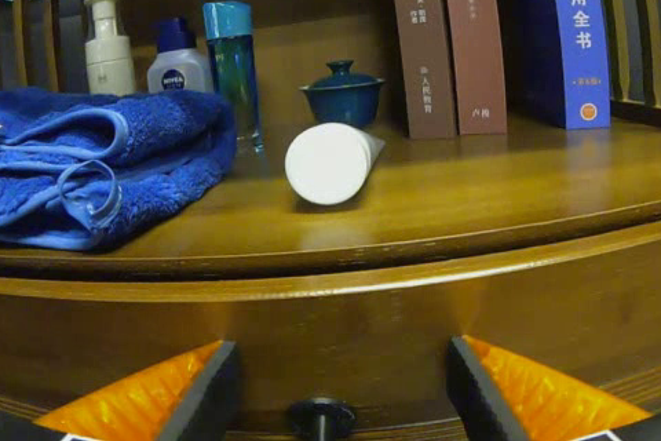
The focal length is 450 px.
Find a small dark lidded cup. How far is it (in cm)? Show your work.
Location: (343, 94)
Edge pixels: (302, 88), (378, 98)
Span in the image = √((378 - 302)² + (98 - 88)²) = 77 px
Physical span ≈ 6.5 cm
Depth = focal length · physical span / span in the image = 450 · 6.5 / 77 = 38.0 cm
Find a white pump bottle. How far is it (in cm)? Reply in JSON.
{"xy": [108, 43], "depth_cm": 35.5}
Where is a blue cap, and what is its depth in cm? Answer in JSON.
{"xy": [174, 33], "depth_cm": 37.7}
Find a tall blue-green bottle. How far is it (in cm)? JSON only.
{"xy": [233, 64], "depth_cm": 35.5}
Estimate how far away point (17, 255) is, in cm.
15.7
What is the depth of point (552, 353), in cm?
13.8
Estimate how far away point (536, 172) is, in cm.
21.2
